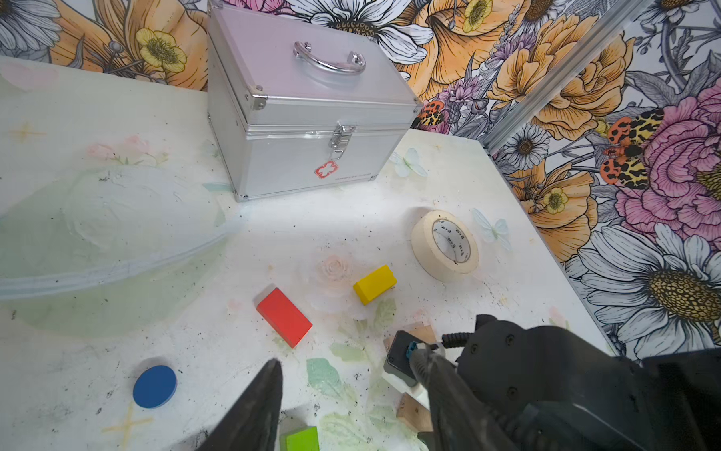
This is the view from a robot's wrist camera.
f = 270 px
How far apart, point to point, are point [345, 392] and point [465, 232] in m?
Answer:
0.325
Find the distance between point [349, 142] and the camera. Give it in m.
Answer:
0.378
What's the depth of point [245, 300] in this frame in m?
Answer:
0.312
Please compare point [118, 418] and point [568, 302] and say which is nearer to the camera.
Answer:
point [118, 418]
depth of point [610, 321] relative to point [345, 392], how much more
Give it in m.
Answer:
0.334
Compute the depth of point [465, 232] in camera coordinates. Give it in m.
Answer:
0.495
